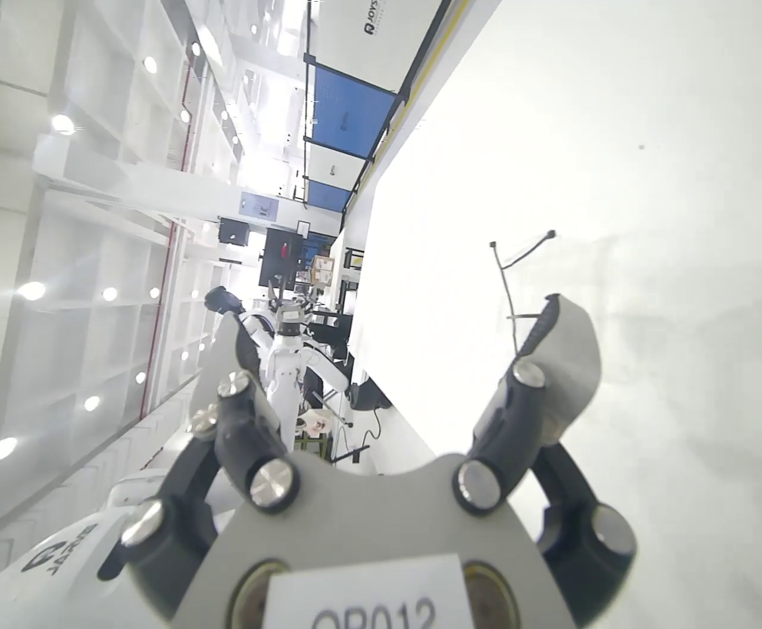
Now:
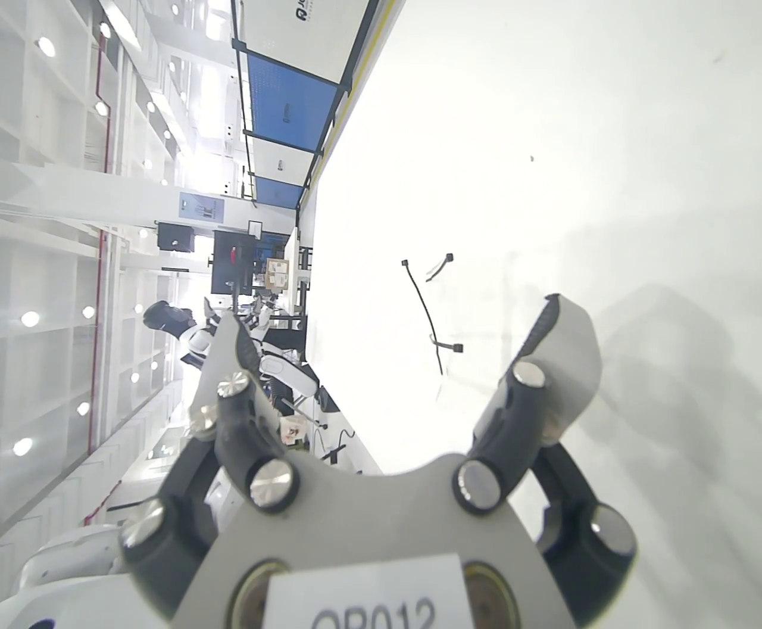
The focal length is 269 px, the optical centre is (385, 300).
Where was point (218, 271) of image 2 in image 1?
[266, 265]
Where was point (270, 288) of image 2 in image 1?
[315, 284]
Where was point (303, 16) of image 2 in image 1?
[371, 31]
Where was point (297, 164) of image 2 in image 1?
[349, 170]
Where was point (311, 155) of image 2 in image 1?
[362, 161]
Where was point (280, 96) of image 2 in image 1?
[340, 106]
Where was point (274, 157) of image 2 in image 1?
[328, 162]
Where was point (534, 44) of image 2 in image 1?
[647, 44]
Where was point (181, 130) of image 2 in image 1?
[247, 136]
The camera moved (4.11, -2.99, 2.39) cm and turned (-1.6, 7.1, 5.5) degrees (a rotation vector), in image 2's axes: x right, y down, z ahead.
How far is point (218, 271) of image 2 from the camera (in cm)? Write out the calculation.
In image 1: (266, 265)
Lens distortion: small
With the camera's turn undone = (266, 265) rotated by (1.6, -7.1, -5.5) degrees = (220, 269)
Shift in x = 220 - 218 = 2 px, too small to triangulate
Estimated depth ≈ 364.4 cm
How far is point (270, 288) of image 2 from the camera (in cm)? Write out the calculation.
In image 1: (315, 284)
Lens distortion: small
With the camera's turn undone = (315, 284) rotated by (1.6, -7.1, -5.5) degrees = (276, 284)
Shift in x = 276 - 270 = 6 px, too small to triangulate
Estimated depth ≈ 191.2 cm
